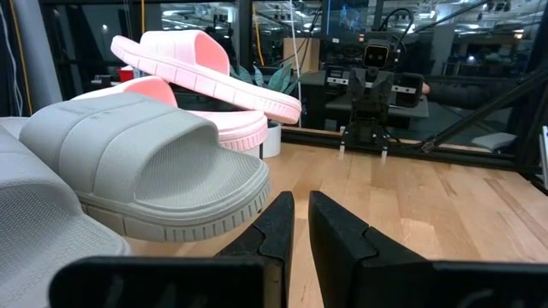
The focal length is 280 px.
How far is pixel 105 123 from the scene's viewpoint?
0.522 ft

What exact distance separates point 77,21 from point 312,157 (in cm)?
420.5

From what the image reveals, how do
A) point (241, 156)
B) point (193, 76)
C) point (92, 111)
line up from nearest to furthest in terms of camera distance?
point (92, 111), point (241, 156), point (193, 76)

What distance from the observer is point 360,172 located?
641 millimetres

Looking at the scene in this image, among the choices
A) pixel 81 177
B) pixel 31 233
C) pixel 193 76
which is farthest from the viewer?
pixel 193 76

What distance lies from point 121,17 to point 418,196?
3.766 metres

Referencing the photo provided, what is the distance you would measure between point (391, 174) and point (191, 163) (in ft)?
1.798

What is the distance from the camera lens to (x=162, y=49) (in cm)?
32.4

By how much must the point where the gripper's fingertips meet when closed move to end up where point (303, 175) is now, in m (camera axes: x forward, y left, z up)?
(0.502, -0.050, -0.021)

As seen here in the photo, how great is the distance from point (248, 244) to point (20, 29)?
5230mm

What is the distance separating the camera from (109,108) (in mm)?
176

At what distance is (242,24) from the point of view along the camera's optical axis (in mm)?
1208

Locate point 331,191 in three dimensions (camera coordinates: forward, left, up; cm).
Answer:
(54.8, -11.0, -6.6)

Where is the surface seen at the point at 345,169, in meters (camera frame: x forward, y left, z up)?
(0.649, -0.162, -0.029)

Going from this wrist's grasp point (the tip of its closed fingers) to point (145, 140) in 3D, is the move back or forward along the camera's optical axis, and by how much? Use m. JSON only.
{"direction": "forward", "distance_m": 0.047}

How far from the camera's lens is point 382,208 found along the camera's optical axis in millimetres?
490

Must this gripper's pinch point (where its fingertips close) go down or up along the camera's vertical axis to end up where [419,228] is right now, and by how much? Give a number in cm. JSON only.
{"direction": "down", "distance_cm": 9.2}

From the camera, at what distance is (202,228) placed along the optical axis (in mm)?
149

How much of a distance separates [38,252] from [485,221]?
0.572m

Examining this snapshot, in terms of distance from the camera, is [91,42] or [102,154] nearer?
[102,154]

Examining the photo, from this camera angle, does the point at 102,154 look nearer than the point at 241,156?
Yes

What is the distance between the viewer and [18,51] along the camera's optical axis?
365.8 cm

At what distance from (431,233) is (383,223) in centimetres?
7.0

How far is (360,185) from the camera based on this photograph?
1.894 ft

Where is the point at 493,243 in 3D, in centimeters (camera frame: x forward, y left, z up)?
(40.3, -32.0, -12.6)

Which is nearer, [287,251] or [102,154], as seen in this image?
[287,251]

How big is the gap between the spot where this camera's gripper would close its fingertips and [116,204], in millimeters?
97
